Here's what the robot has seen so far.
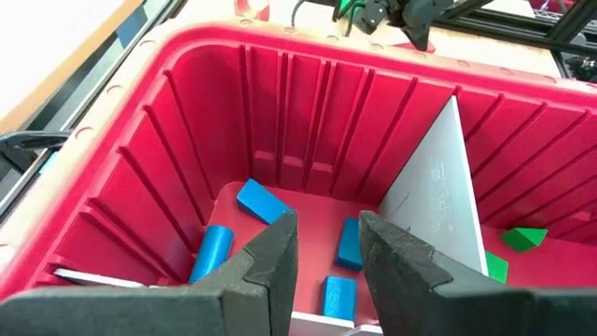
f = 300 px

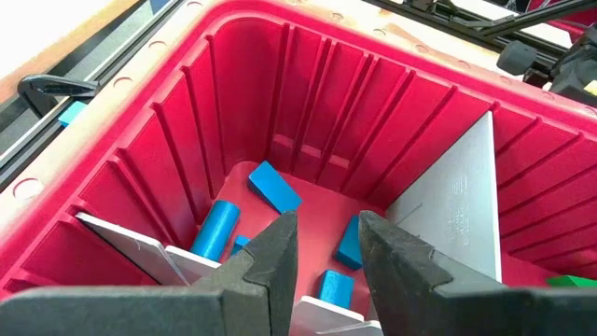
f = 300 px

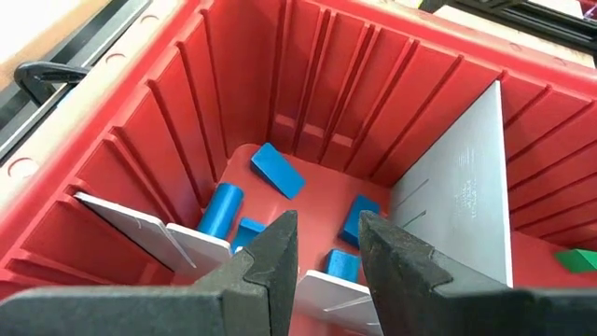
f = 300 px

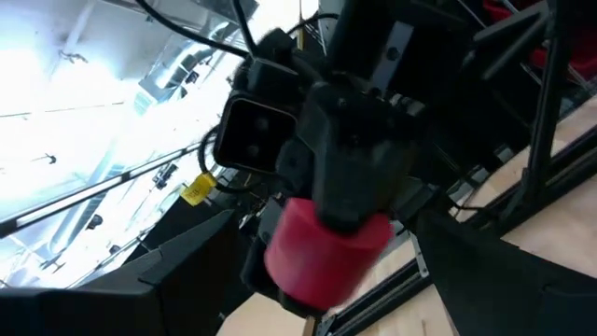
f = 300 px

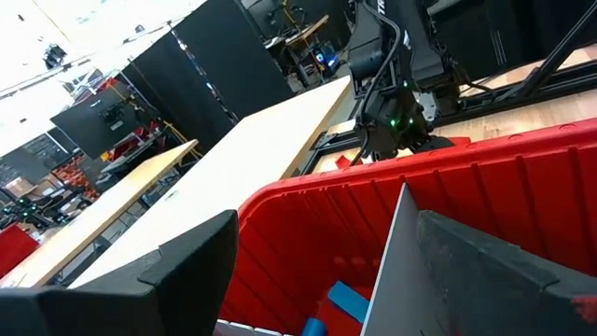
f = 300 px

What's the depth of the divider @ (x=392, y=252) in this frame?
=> The depth is 24.8cm.
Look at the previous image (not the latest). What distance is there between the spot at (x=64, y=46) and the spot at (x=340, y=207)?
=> roughly 355.8cm
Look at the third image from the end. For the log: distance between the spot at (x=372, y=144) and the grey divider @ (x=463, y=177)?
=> I'd say 11.0cm.
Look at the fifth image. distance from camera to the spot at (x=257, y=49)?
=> Around 322.1cm.
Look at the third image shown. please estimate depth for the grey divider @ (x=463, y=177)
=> The camera is 21.4cm from the grey divider @ (x=463, y=177).
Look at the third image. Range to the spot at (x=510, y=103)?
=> Depth: 22.4cm.
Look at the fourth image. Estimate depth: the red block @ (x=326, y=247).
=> Approximately 10.8cm.
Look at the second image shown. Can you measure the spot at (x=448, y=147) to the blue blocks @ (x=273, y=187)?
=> Estimated: 18.7cm.
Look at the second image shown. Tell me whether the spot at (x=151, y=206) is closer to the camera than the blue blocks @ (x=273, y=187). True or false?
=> True
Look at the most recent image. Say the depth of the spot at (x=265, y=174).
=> I'd say 88.8cm.
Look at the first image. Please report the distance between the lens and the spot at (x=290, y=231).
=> Around 8.6cm.
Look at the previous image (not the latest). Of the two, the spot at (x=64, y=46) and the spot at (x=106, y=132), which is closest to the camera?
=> The spot at (x=64, y=46) is closer.
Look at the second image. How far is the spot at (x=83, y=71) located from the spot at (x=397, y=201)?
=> Estimated: 43.5cm.
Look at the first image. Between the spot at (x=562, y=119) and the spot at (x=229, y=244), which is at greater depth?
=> It would be the spot at (x=229, y=244).
